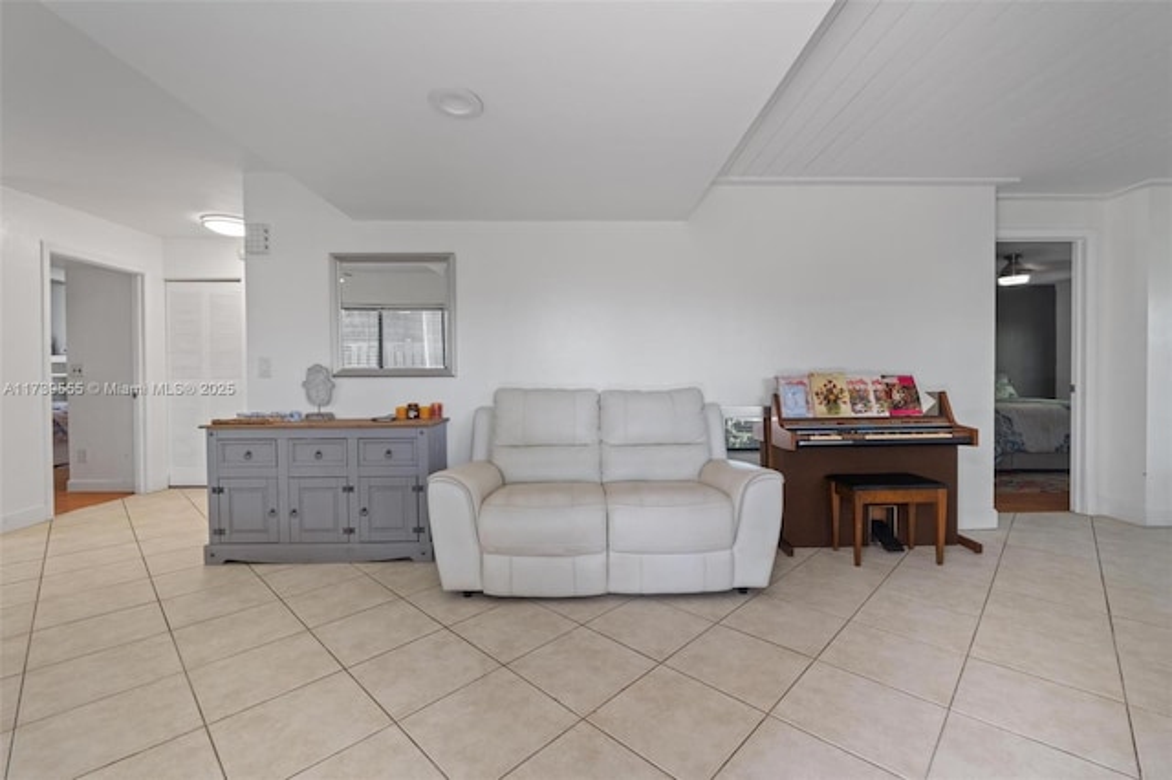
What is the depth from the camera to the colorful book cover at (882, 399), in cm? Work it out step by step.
Edge pixels: (877, 377), (885, 417)
Physical size parallel to the image plane ≈ 25.6 cm
Size in pixels = sqrt((885 - 877)^2 + (417 - 377)^2) = 41 px
Focal length ≈ 470 px
Distance from the camera = focal length * physical size / size in pixels = 470 * 25.6 / 41 = 293.5 cm
